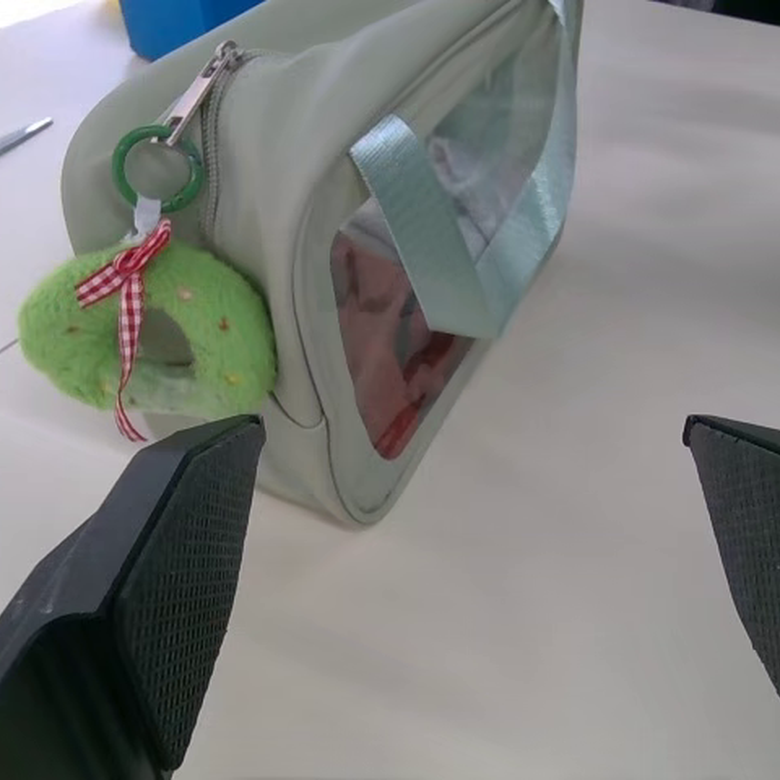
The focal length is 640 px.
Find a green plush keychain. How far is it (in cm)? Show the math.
Location: (145, 324)
Edge pixels: (103, 250), (275, 374)
Span in the image = sqrt((275 - 103)^2 + (374 - 250)^2) = 212 px
Physical span: about 5.5 cm
Depth = focal length * physical span / span in the image = 640 * 5.5 / 212 = 16.6 cm
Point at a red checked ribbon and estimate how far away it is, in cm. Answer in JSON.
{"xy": [122, 275], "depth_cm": 16.4}
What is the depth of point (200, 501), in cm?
7.6
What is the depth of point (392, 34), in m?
0.187
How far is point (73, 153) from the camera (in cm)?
16.8
